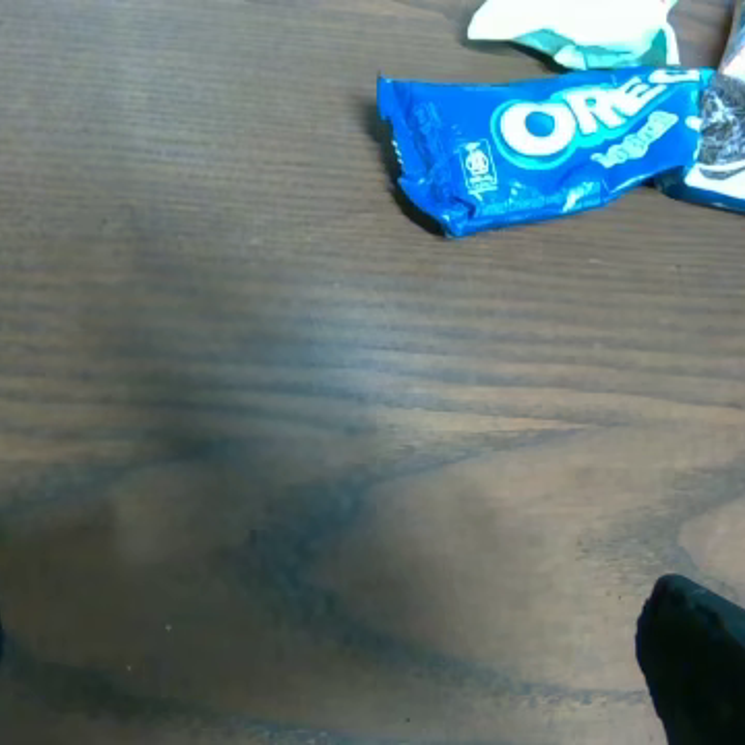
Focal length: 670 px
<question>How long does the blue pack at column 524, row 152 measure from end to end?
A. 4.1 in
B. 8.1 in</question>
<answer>A.</answer>
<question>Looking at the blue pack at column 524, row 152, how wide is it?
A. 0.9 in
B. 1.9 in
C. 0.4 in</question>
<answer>B.</answer>
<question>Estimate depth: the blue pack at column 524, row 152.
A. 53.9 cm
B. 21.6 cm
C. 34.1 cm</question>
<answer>B.</answer>
